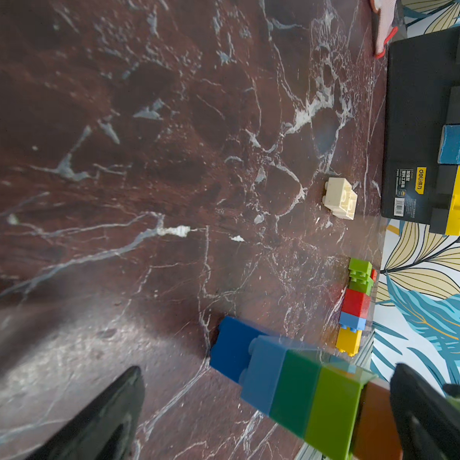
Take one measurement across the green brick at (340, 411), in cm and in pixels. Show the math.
Physical span ≈ 1.9 cm
Opposite edges: (313, 403), (355, 416)
Span in pixels = sqrt((355 - 313)^2 + (416 - 403)^2) = 44 px
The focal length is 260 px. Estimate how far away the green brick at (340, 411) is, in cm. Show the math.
Depth = focal length * physical span / span in pixels = 260 * 1.9 / 44 = 11.2 cm
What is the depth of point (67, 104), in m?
0.094
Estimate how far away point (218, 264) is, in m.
0.173
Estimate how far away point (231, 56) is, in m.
0.157
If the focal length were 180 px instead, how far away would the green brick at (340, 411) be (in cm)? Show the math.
Depth = focal length * physical span / span in pixels = 180 * 1.9 / 44 = 7.8 cm
